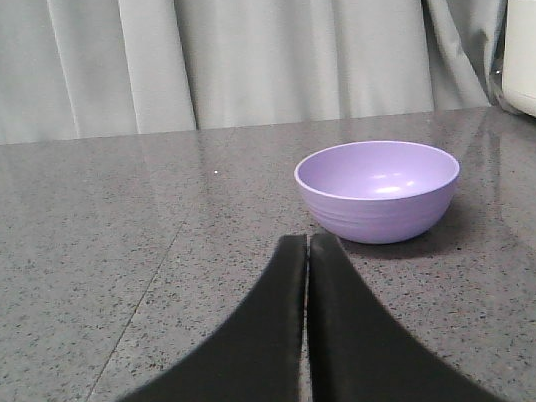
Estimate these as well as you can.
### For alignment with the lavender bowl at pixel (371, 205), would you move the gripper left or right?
Right for the lavender bowl at pixel (371, 205).

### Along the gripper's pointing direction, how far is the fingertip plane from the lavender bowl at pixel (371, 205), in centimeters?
It's 20.9 cm.

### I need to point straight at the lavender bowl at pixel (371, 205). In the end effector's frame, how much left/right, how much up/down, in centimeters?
You'd move 4.5 cm right and 9.3 cm down.

